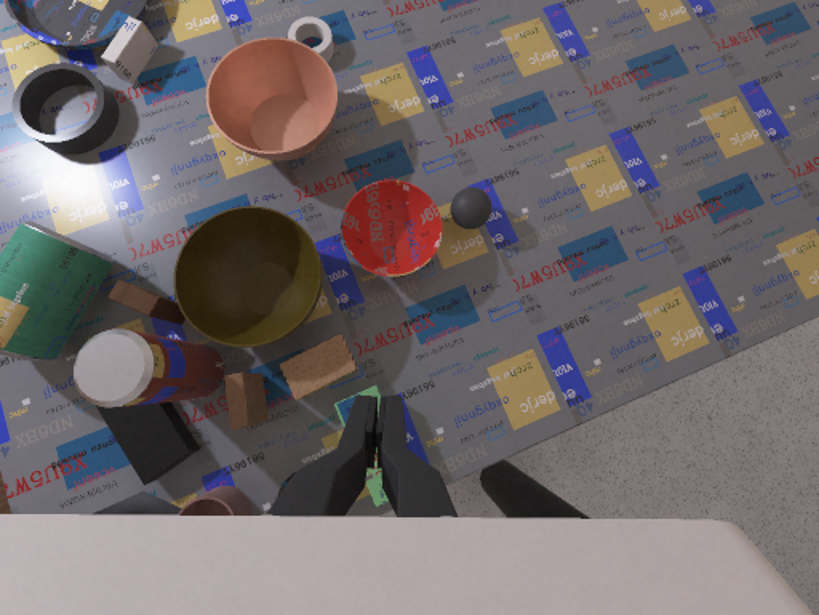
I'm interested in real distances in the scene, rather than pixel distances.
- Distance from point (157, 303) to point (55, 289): 3.4 inches
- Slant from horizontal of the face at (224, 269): 38°
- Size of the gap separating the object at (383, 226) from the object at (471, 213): 0.8 inches
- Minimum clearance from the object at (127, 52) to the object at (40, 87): 0.7 inches
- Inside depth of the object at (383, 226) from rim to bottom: 1.4 inches
